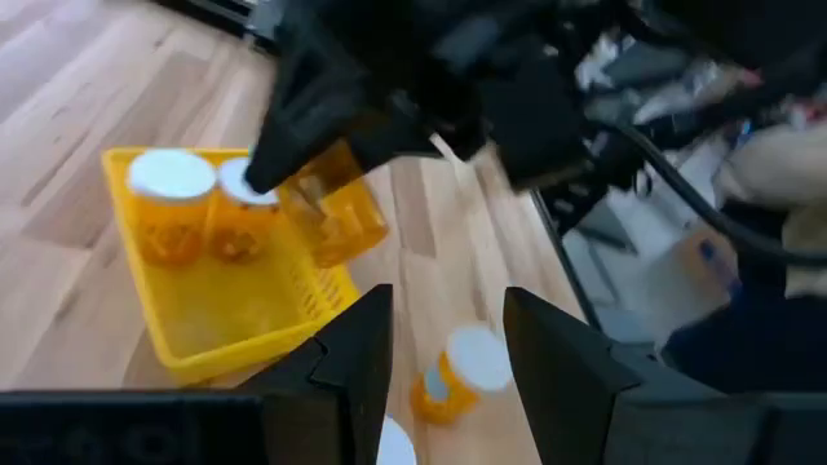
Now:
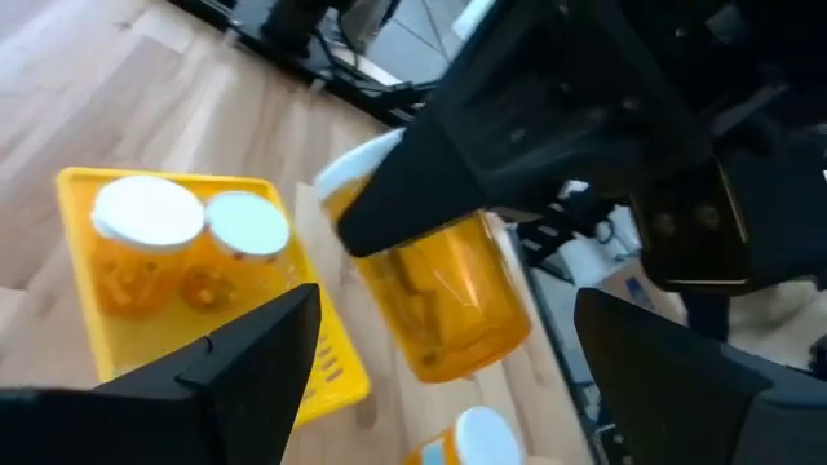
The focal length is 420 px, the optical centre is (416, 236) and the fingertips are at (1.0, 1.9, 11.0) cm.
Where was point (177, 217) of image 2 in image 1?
[192, 176]
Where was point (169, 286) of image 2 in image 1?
[200, 243]
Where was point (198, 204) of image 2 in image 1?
[210, 167]
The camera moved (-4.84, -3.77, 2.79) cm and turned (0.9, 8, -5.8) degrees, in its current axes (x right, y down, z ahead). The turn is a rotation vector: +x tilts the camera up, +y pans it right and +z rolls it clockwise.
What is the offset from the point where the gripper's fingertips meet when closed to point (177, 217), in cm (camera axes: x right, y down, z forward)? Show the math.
Same point in image 1: (192, 176)
Lens distortion: small
With the camera's turn undone = (192, 176) rotated by (-0.9, -8, 5.8) degrees = (119, 150)
Shift in y = 150 - 217 = -67 px
Pixels from centre = 150 - 236 = -86 px
Depth = (focal length * move down - pixels from centre * move ahead) / shift = (420 * (-3.77) - (-86) * 2.79) / (-67) = (-1583.4 - (-239.94)) / (-67) = -1343.46 / (-67) = 20.1 cm
Right of the camera = (x - centre x) * depth / focal length = (177 - 416) * 20.1 / 420 = -11.4 cm
Down from the camera = (y - centre y) * depth / focal length = (217 - 236) * 20.1 / 420 = -0.9 cm
From the fingertips = (right, down, depth) - fingertips = (-11.4, -0.9, 20.1) - (1.0, 1.9, 11.0) = (-12.4, -2.8, 9.1) cm
Between the fingers? no
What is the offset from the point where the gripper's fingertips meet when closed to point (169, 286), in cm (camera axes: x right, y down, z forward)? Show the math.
Same point in image 1: (200, 243)
Lens distortion: small
With the camera's turn undone = (200, 243) rotated by (-0.9, -8, 5.8) degrees = (120, 224)
Shift in y = 224 - 286 = -62 px
Pixels from centre = 224 - 236 = -12 px
Depth = (focal length * move down - pixels from centre * move ahead) / shift = (420 * (-3.77) - (-12) * 2.79) / (-62) = (-1583.4 - (-33.48)) / (-62) = -1549.92 / (-62) = 25.0 cm
Right of the camera = (x - centre x) * depth / focal length = (169 - 416) * 25.0 / 420 = -14.7 cm
Down from the camera = (y - centre y) * depth / focal length = (286 - 236) * 25.0 / 420 = 3.0 cm
From the fingertips = (right, down, depth) - fingertips = (-14.7, 3.0, 25.0) - (1.0, 1.9, 11.0) = (-15.7, 1.1, 14.0) cm
Between the fingers? no
